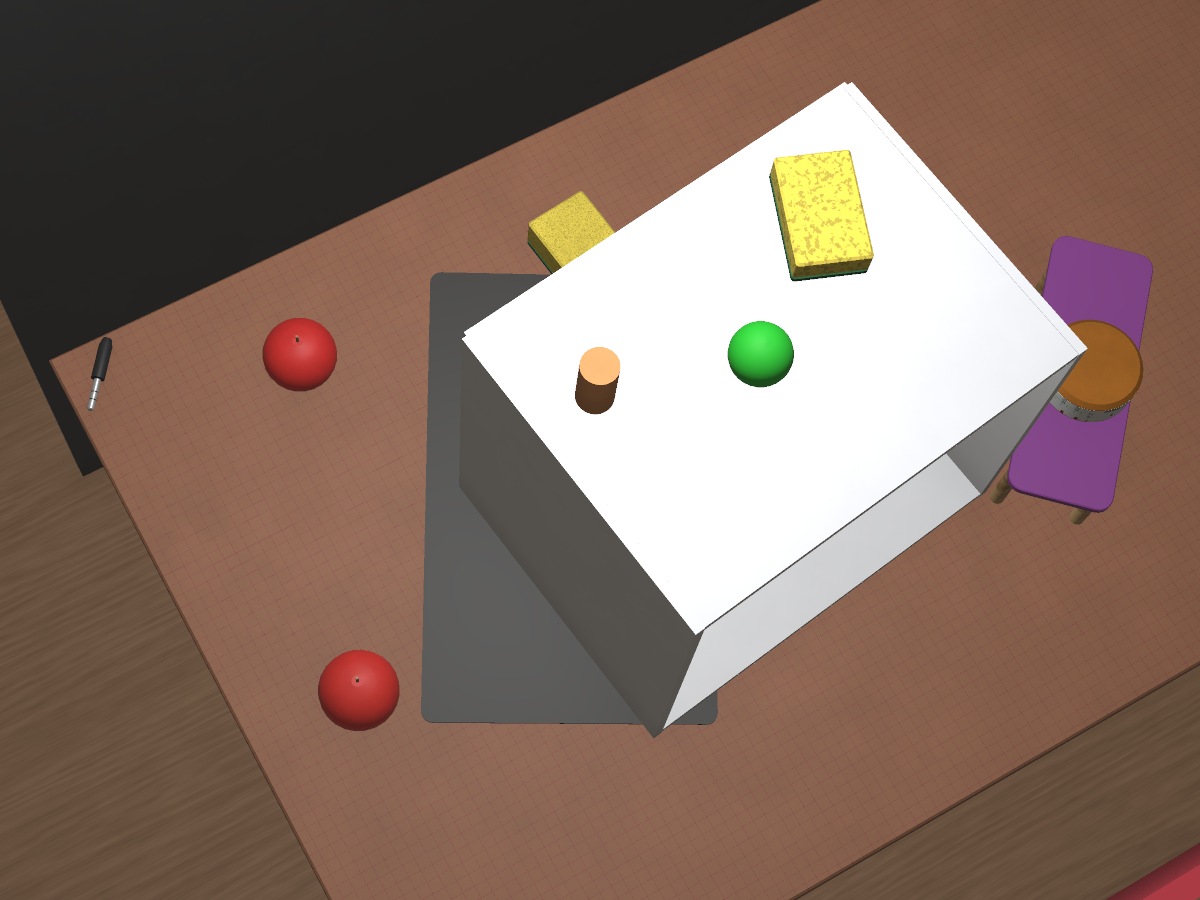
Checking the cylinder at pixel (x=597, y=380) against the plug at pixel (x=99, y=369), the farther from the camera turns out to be the plug.
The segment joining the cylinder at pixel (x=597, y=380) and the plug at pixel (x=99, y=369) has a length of 0.6 m.
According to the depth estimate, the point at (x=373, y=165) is 2.2 m from the camera.
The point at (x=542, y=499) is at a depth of 1.6 m.
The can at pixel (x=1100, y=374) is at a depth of 1.8 m.
